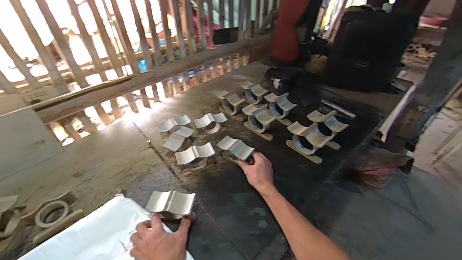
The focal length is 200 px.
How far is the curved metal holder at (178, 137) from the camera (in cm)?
66.0
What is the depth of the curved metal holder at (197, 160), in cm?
62.2
